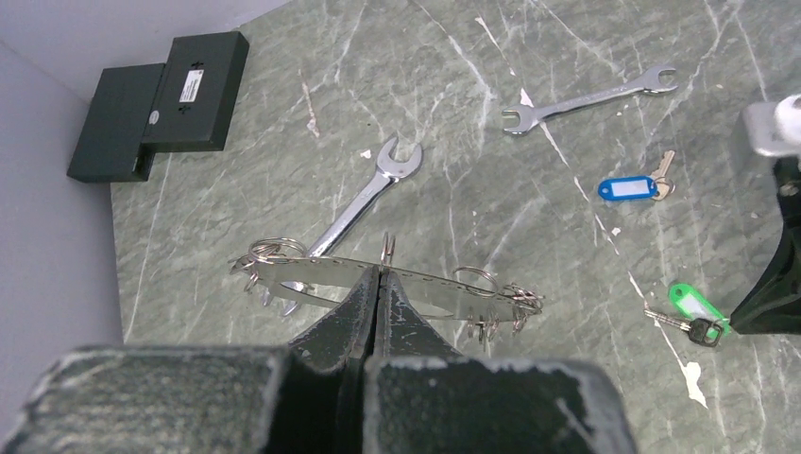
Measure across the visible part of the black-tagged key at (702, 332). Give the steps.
Actual span ~ 2.3 cm
Edges: (690, 328), (719, 338)
Apparent span = sqrt((719 - 690)**2 + (338 - 328)**2) = 31 px
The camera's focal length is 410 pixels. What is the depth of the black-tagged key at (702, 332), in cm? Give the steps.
Distance from the camera = focal length * actual span / apparent span = 410 * 2.3 / 31 = 30.4 cm
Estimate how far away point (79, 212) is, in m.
0.497
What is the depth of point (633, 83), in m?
0.402
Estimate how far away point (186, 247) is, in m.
0.463
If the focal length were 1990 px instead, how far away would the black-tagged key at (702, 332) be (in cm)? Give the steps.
Distance from the camera = focal length * actual span / apparent span = 1990 * 2.3 / 31 = 147.6 cm
